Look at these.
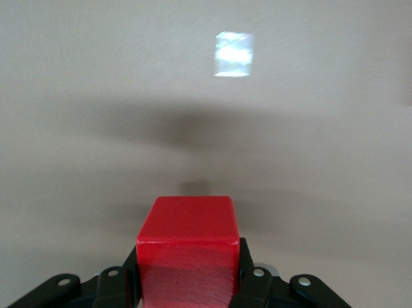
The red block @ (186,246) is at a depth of 11.8 cm.
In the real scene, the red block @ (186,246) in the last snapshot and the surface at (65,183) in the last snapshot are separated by 15.5 cm, point to point.
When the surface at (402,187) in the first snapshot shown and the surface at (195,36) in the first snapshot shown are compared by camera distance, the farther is the surface at (402,187) in the first snapshot shown.
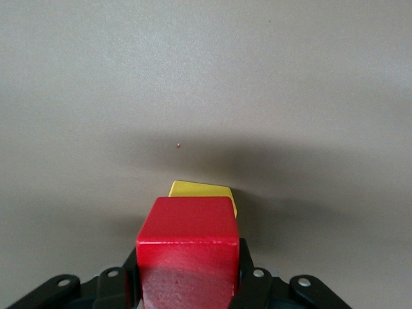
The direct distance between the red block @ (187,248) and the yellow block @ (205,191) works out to 8.5 cm.
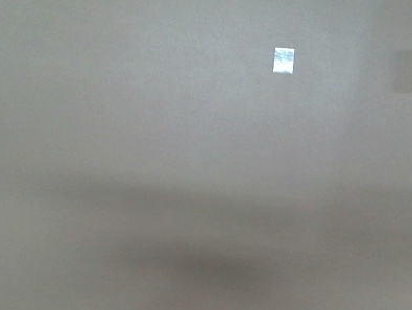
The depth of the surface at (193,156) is 52.7 cm.
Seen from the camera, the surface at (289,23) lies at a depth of 50.8 cm.
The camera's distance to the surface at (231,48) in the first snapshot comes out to 19.1 cm.
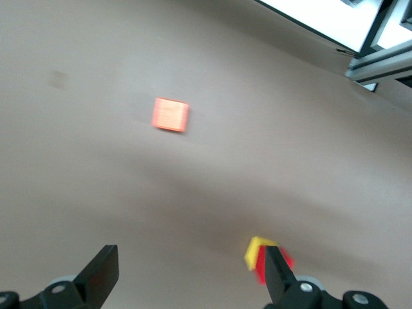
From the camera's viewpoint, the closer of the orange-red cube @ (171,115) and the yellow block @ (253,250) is the orange-red cube.
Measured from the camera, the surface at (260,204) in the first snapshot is 22.7 cm away.
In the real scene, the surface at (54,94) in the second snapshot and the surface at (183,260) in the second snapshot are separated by 16.8 cm, point to point.
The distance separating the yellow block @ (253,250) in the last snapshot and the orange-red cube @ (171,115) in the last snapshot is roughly 30.4 cm.
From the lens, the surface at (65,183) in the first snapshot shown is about 21.9 cm away.
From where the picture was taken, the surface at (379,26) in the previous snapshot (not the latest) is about 50.6 cm away.
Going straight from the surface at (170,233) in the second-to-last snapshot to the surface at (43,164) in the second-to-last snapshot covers 19.0 cm.
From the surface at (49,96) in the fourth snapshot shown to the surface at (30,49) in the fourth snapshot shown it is 8.4 cm.
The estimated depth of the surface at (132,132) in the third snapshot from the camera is 52.6 cm.
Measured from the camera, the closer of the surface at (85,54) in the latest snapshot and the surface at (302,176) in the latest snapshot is the surface at (85,54) in the latest snapshot.
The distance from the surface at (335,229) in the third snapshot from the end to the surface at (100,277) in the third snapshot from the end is 20.3 cm.
